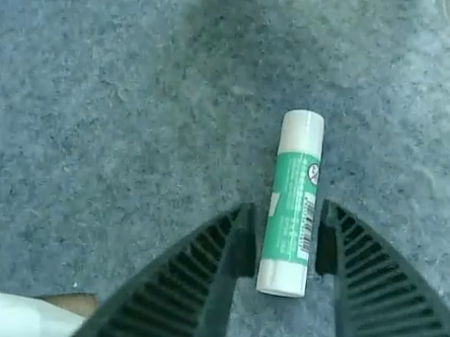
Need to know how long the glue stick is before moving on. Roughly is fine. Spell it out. Eighty-one millimetres
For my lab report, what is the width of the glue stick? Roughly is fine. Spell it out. Twenty millimetres
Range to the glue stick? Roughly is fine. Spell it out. One hundred ninety-three millimetres
